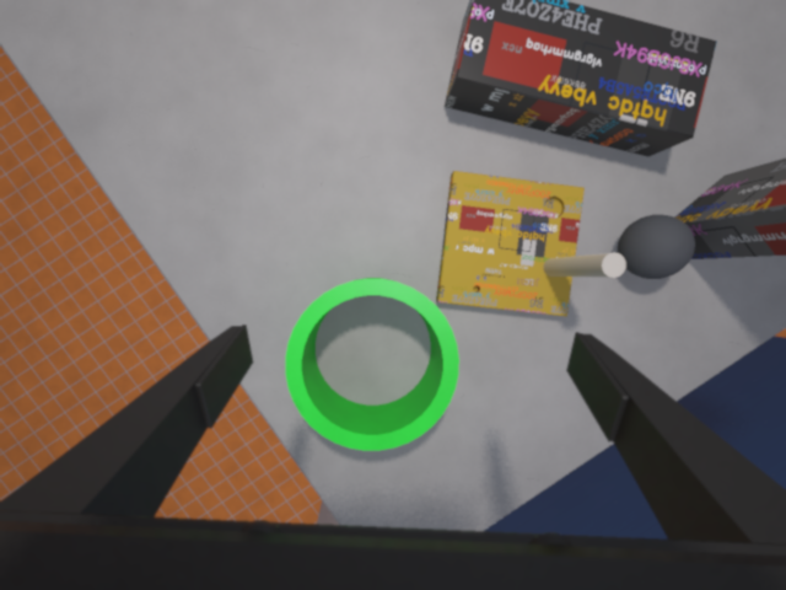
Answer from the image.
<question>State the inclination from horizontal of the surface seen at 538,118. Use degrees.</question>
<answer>Approx. 90°</answer>
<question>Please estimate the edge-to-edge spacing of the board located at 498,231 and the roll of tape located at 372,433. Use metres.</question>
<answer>Approx. 0.005 meters</answer>
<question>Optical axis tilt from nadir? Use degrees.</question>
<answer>Approx. 4°</answer>
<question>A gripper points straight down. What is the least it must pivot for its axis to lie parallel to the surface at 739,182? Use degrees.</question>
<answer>Approx. 0°</answer>
